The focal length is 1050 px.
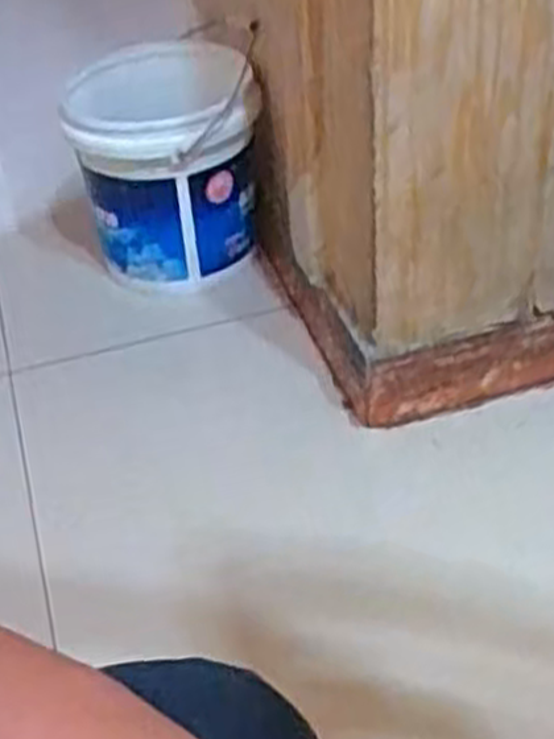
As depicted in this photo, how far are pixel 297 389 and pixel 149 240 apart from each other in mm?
313

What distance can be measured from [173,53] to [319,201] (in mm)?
370

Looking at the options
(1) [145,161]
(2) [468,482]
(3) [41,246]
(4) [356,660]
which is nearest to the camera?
(4) [356,660]

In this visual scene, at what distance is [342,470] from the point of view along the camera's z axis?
1257 mm

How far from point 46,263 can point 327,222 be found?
0.466 m

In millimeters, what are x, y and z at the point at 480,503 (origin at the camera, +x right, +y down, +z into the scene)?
(233, 155, 1202)

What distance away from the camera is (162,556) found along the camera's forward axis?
122.5cm

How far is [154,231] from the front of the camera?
1444 mm

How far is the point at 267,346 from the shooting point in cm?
137.4

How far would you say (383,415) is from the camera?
1.265 metres

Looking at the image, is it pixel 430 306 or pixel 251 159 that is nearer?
pixel 430 306

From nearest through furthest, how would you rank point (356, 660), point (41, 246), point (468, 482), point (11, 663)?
1. point (11, 663)
2. point (356, 660)
3. point (468, 482)
4. point (41, 246)

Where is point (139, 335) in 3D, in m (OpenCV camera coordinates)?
(-0.185, -0.044, 1.411)

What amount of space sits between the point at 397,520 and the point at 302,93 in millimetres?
532

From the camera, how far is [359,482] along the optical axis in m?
1.243

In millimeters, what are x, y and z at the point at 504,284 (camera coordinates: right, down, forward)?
(262, -96, 1236)

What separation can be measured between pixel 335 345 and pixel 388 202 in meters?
0.218

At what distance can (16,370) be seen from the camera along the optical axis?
4.404ft

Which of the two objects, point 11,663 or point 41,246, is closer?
point 11,663

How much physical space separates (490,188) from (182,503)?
0.506 metres

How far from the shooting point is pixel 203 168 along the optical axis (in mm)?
1372

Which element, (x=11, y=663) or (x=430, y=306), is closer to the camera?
(x=11, y=663)

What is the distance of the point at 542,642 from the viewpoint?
3.278 feet
